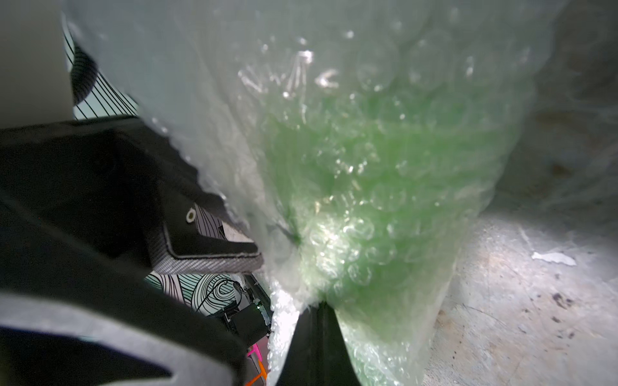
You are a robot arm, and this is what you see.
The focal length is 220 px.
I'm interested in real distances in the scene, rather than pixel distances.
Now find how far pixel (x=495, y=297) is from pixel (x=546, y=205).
1.8 inches
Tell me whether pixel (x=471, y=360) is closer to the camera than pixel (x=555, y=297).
nope
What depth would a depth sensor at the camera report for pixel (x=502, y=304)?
3.9 inches
